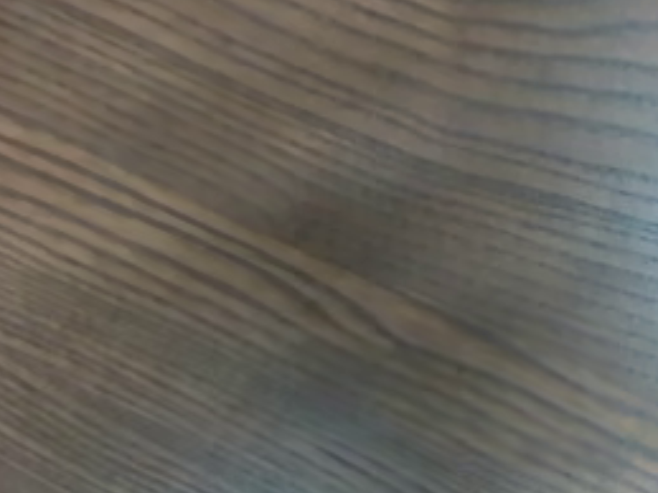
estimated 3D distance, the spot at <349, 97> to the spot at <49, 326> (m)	0.12
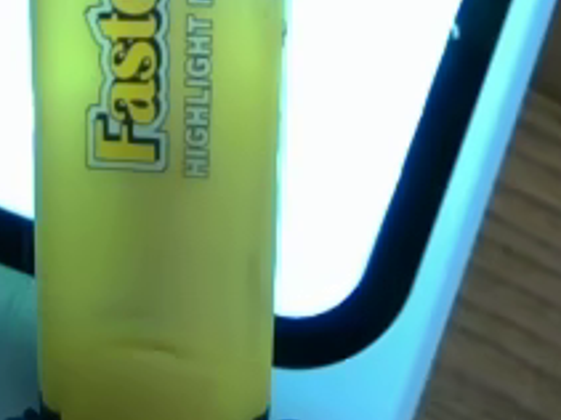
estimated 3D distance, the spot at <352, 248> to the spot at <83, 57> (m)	0.06
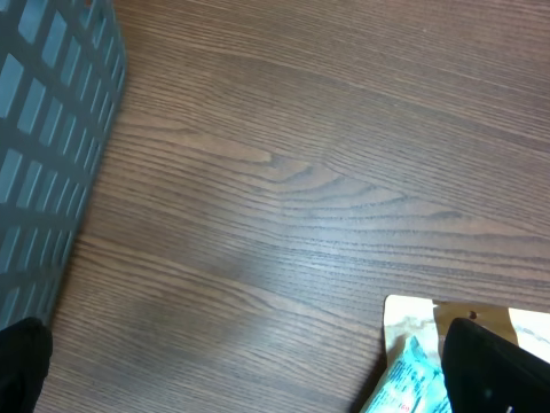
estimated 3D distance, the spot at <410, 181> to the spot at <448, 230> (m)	0.06
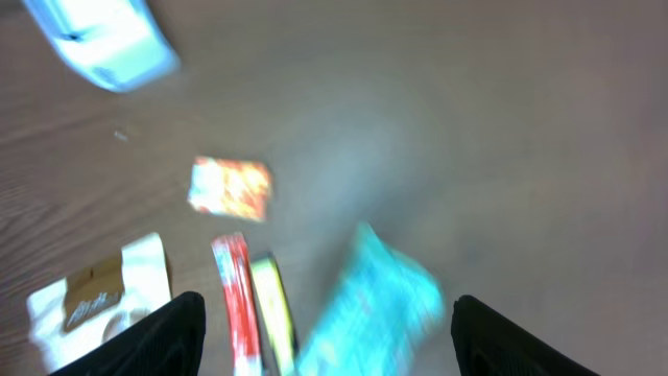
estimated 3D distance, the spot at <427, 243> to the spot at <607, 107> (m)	0.25
